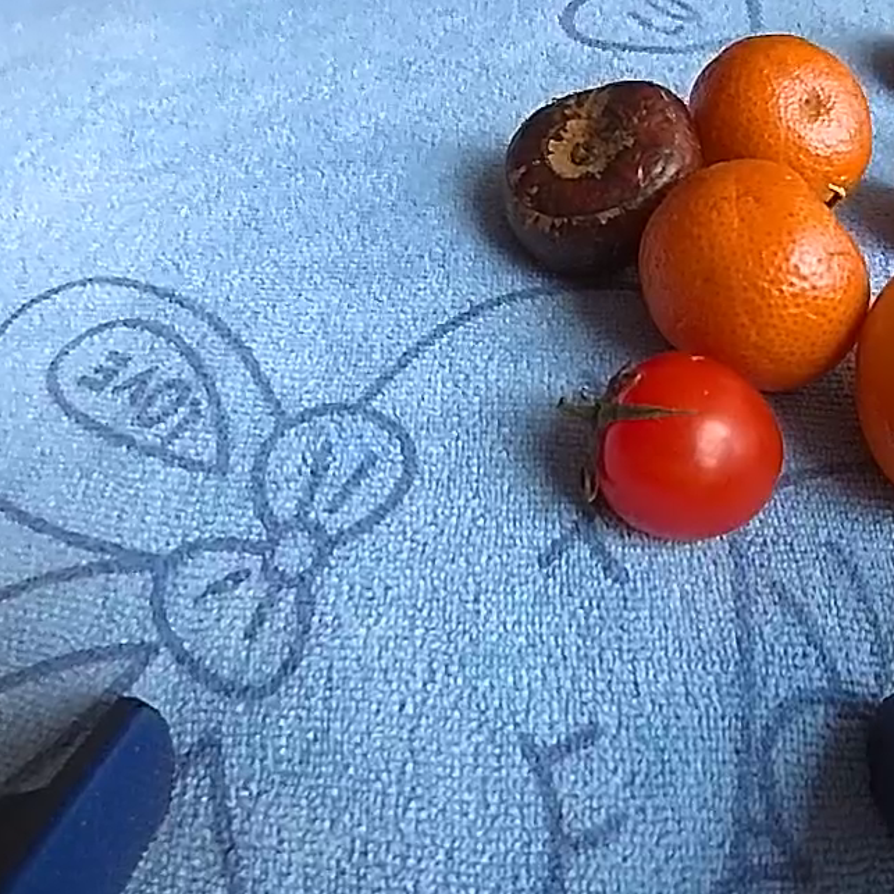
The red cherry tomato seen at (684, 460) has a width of 1.1 inches.
